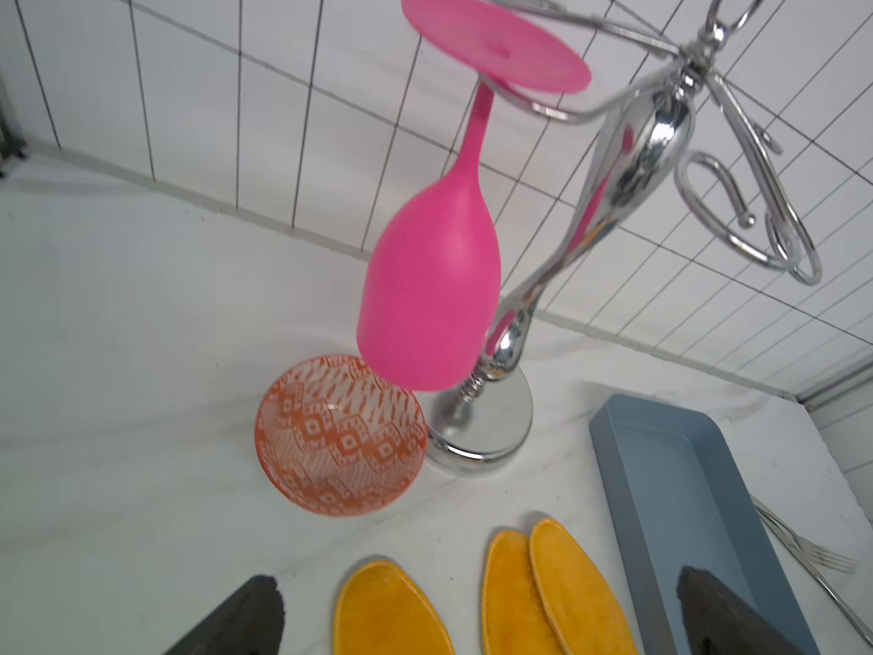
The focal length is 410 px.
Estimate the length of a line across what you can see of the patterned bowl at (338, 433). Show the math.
True span: about 11.9 cm
Opposite edges: (269, 390), (408, 487)
Apparent span = sqrt((408 - 269)^2 + (487 - 390)^2) = 169 px
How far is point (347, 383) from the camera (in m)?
0.323
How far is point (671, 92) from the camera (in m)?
0.191
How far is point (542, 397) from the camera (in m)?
0.475
